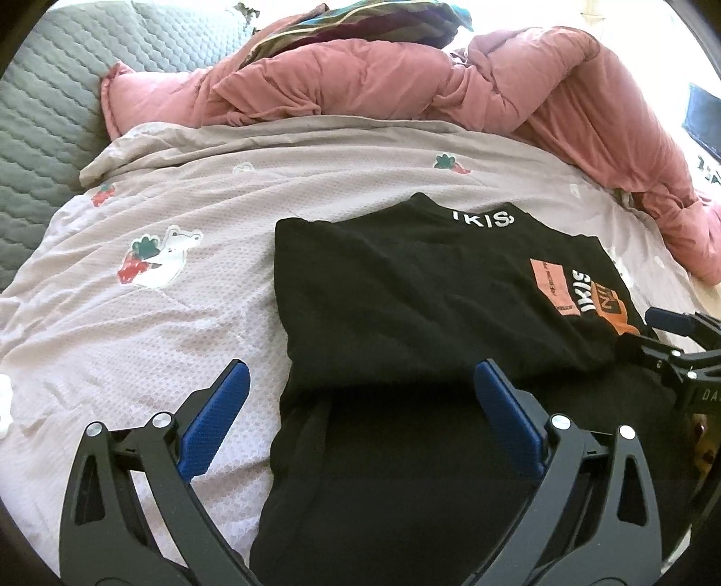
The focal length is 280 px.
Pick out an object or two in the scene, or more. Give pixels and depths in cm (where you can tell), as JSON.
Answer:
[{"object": "bunched pink duvet", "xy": [406, 86], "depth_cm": 40.0}, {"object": "pale pink sheet", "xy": [135, 316], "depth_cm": 17.3}, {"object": "black shirt", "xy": [406, 298], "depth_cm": 17.9}, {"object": "grey quilted cover", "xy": [36, 113]}]

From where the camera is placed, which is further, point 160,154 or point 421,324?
point 160,154

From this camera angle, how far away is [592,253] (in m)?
0.267

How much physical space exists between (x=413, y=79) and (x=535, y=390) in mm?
509

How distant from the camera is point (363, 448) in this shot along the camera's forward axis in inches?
4.82

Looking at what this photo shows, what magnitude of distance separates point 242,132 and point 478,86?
444mm

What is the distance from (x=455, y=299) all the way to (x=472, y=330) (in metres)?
0.029

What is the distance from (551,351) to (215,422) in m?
0.193

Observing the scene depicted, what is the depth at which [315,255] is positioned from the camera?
0.208 m

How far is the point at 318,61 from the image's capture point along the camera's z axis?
359mm

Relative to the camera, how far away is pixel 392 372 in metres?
0.139

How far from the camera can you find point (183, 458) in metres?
0.055

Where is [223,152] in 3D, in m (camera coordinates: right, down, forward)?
(-0.228, -0.226, 0.385)

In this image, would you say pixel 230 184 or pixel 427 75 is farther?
pixel 427 75

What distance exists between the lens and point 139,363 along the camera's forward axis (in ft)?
0.481

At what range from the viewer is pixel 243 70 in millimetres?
351

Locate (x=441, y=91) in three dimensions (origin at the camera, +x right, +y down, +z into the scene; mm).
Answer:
(156, -374, 416)

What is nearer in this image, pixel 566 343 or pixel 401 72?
pixel 566 343
